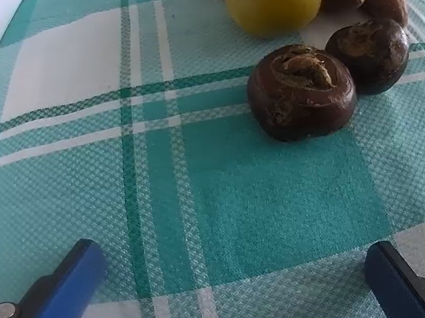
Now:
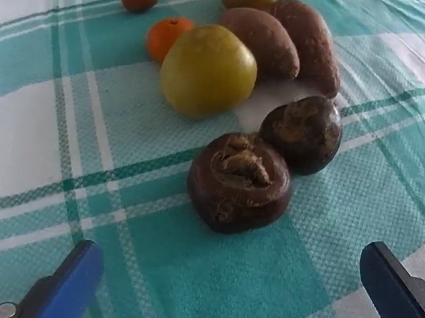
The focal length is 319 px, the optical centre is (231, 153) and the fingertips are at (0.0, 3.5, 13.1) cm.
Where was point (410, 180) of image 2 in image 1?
out of view
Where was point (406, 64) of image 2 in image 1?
out of view
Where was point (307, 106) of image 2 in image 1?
[372, 25]
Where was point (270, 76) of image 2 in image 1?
[335, 4]
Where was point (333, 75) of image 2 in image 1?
[400, 7]
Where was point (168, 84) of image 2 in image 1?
[232, 2]
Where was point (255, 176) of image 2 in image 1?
[317, 76]
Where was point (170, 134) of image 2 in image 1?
[235, 51]
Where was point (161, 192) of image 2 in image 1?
[219, 101]
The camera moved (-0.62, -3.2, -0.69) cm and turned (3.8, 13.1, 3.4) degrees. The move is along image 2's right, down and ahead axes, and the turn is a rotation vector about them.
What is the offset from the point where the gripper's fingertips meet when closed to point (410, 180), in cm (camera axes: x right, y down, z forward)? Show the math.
Same point in image 1: out of view, so can't triangulate
Depth by eye ≈ 17.4 cm
Right of the camera ≈ 11.0 cm
Down from the camera ≈ 1.7 cm
Offset = (right, down, depth) - fingertips = (11.0, 1.7, 17.4) - (0.0, 3.5, 13.1) = (11.0, -1.8, 4.3) cm
Between the fingers? no
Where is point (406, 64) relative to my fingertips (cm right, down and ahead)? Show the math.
Same point in image 1: out of view, so can't triangulate
Depth by eye ≈ 25.0 cm
Right of the camera ≈ 15.9 cm
Down from the camera ≈ -8.1 cm
Offset = (right, down, depth) - fingertips = (15.9, -8.1, 25.0) - (0.0, 3.5, 13.1) = (15.9, -11.6, 11.9) cm
Between the fingers? no
